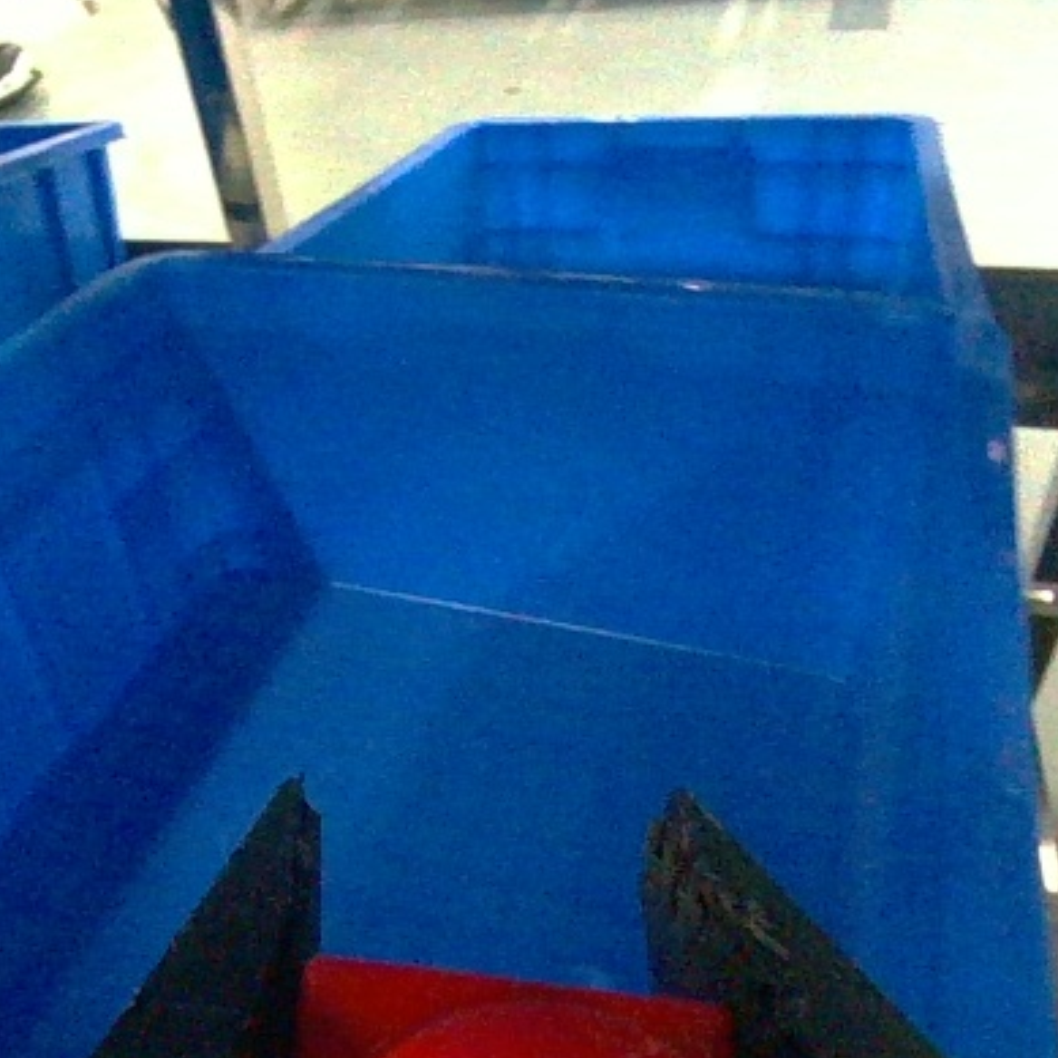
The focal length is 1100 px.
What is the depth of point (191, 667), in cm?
49.0
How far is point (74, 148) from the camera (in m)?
0.89
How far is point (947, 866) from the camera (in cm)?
19.9
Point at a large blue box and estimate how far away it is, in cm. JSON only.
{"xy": [765, 199], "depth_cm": 76.1}
